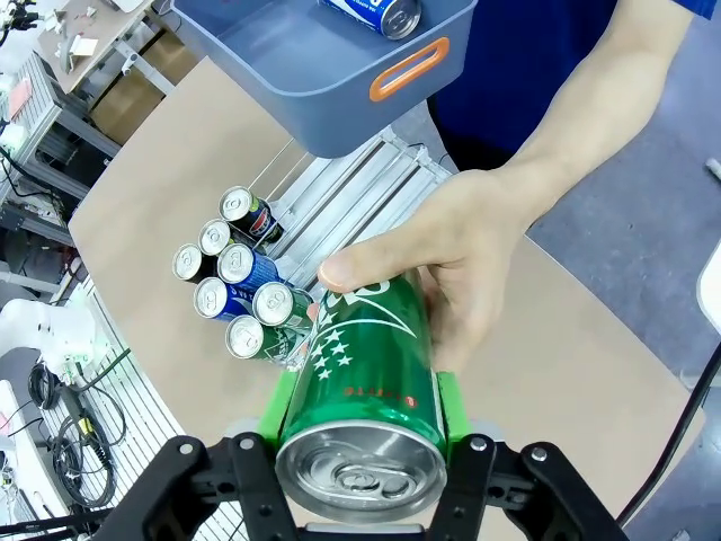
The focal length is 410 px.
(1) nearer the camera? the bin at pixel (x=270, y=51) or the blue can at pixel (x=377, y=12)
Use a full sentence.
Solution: Of the two, the bin at pixel (x=270, y=51) and the blue can at pixel (x=377, y=12), the one nearest the camera is the blue can.
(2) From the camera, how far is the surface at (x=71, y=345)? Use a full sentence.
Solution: The estimated depth of the surface at (x=71, y=345) from the camera is 79.9 cm.
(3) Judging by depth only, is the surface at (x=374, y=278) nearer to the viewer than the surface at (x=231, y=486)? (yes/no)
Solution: No
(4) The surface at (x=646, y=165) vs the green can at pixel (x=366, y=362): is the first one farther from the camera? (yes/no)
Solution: Yes
